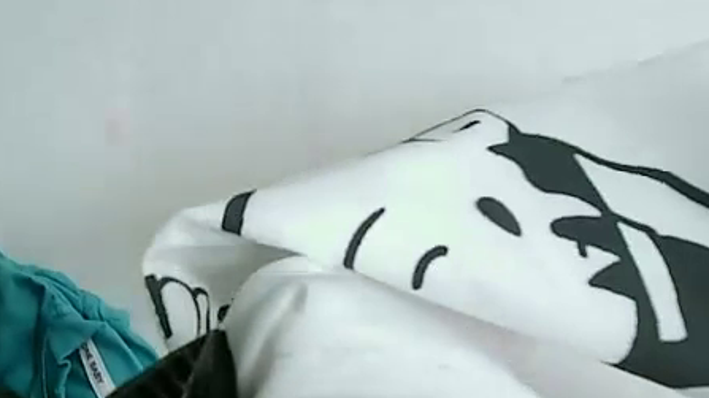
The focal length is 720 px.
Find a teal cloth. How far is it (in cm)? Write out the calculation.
Location: (34, 317)
Opposite edges: (15, 392), (62, 275)
Size in pixels = √((62 - 15)² + (392 - 275)²) = 126 px
Actual size ≈ 6.3 cm
Distance from the camera = focal length · actual size / size in pixels = 720 · 6.3 / 126 = 36.0 cm
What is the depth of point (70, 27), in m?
0.432
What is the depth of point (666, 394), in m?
0.316
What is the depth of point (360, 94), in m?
0.384
